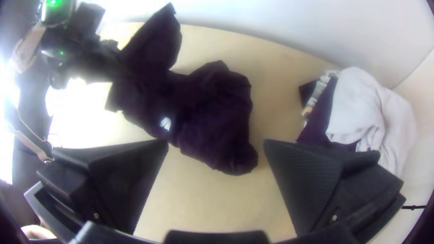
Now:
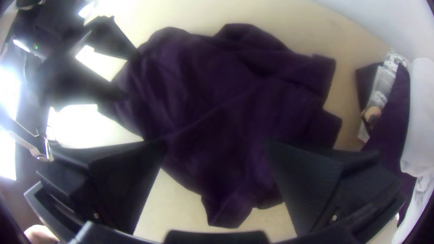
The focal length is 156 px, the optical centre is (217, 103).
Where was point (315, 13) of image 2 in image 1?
[272, 50]
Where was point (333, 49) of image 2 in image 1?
[283, 74]
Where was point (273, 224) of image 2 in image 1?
[248, 194]
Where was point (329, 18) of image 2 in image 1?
[283, 52]
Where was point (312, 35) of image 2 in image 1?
[267, 67]
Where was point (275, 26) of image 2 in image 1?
[242, 62]
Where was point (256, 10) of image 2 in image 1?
[230, 51]
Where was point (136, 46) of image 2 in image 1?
hidden
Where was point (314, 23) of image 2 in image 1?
[271, 58]
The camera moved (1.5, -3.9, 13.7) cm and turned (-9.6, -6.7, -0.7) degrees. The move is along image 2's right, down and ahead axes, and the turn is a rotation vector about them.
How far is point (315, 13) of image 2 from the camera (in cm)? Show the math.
In image 1: (272, 50)
Lens distortion: too large to triangulate
Depth by eye ≈ 22.0 cm
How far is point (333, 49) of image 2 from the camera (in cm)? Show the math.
In image 1: (283, 74)
Lens distortion: too large to triangulate
Depth by eye ≈ 20.2 cm
